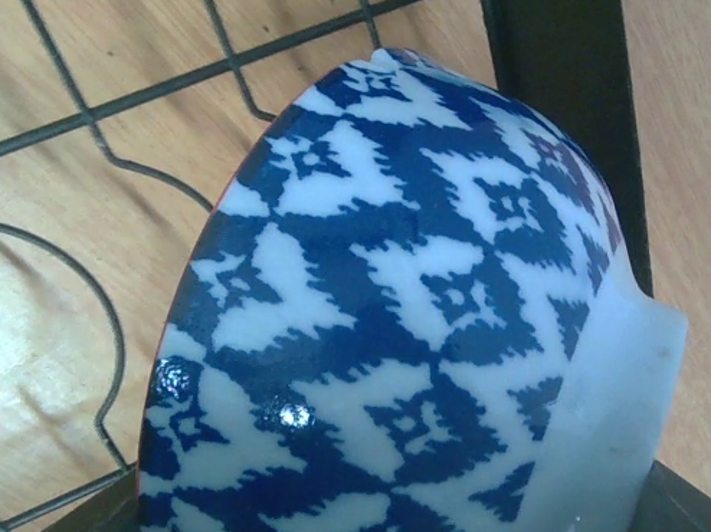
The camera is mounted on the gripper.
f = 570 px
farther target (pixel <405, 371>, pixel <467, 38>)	pixel <467, 38>
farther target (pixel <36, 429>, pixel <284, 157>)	pixel <36, 429>
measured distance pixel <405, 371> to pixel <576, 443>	1 in
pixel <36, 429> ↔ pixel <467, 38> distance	7 in
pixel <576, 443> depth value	3 in
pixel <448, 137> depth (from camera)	3 in
